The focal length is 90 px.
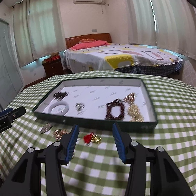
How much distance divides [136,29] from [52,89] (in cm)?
203.2

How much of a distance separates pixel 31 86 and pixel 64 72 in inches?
71.37

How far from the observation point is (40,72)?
2.058 metres

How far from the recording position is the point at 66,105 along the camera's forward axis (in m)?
0.264

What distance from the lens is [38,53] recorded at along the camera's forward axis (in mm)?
1723

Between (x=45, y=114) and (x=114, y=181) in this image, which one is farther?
(x=45, y=114)

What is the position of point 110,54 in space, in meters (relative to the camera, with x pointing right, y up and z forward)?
(0.091, 0.326, 0.627)

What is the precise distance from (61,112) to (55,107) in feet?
0.151

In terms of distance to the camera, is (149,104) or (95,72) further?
(95,72)

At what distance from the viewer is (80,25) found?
1954 millimetres

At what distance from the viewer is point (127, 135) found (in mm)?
89

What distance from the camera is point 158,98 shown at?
25.3 centimetres

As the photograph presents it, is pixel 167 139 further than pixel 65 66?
No

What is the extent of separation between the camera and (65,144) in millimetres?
75

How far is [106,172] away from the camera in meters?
0.114

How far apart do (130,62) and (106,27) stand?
8.435ft

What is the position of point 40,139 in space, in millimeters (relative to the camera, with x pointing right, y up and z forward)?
(-141, -100, 178)
